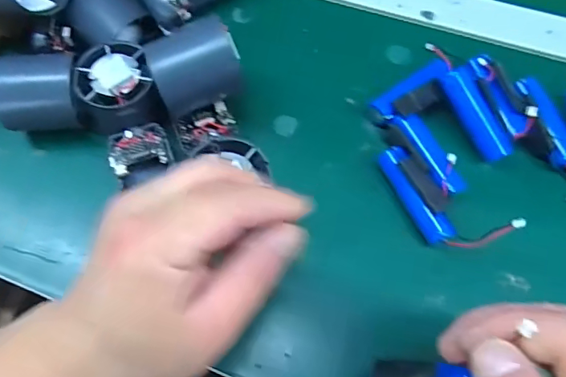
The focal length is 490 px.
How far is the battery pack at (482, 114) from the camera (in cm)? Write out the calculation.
Opposite edges: (450, 70), (503, 158)
Actual size ≈ 7.1 cm
Apparent size = sqrt((503 - 450)^2 + (158 - 70)^2) = 103 px
Distance from the camera = focal length * actual size / apparent size = 490 * 7.1 / 103 = 33.8 cm
